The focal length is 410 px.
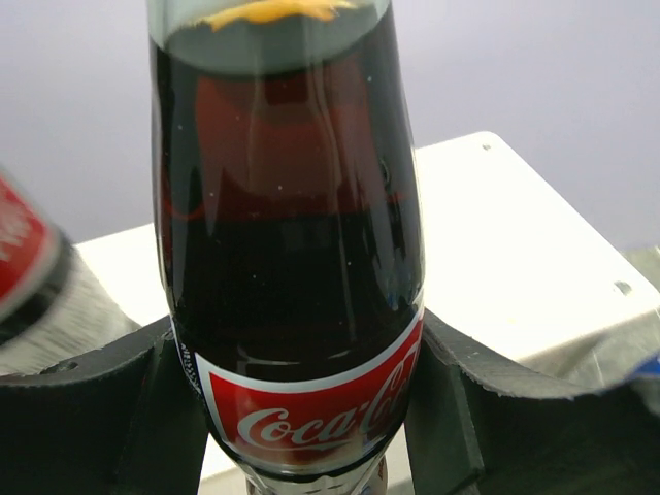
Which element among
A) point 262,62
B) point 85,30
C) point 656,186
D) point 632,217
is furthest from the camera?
point 632,217

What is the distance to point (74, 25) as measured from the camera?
0.345 metres

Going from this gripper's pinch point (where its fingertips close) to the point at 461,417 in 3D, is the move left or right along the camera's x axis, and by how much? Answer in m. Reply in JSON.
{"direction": "right", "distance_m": 0.030}

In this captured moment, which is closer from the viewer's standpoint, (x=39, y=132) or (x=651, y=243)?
(x=39, y=132)

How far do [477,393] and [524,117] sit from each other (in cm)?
48.7

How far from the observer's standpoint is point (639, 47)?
421 mm

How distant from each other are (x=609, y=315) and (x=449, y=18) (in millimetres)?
296

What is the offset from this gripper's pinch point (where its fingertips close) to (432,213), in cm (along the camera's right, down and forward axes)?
(8.6, -4.6, 16.3)

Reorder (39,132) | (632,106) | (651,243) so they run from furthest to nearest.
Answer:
(651,243) → (632,106) → (39,132)

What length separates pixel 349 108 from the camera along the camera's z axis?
63mm

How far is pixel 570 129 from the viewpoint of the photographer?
0.491m

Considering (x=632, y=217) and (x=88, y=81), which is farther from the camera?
(x=632, y=217)

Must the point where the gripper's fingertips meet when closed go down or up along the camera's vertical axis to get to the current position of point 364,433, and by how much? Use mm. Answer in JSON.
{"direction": "down", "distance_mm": 21}

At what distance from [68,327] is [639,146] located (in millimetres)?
651

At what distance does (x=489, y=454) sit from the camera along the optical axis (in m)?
0.061

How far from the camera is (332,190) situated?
6.5 centimetres

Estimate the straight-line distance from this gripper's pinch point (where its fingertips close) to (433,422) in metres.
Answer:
0.069

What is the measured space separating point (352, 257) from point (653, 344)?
718mm

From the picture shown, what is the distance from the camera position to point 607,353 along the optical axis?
1.922ft

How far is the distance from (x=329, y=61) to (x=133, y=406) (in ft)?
0.233

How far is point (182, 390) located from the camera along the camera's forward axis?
3.97 inches

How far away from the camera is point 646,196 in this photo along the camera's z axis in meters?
0.600

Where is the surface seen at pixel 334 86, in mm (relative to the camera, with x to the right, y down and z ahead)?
(1, -25, 60)

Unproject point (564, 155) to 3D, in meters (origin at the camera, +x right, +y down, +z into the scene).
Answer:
(0.307, -0.123, 0.520)

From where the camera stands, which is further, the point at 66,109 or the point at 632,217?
the point at 632,217

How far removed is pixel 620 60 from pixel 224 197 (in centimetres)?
53.0

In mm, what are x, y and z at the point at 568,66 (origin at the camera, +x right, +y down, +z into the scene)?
(257, -197, 427)
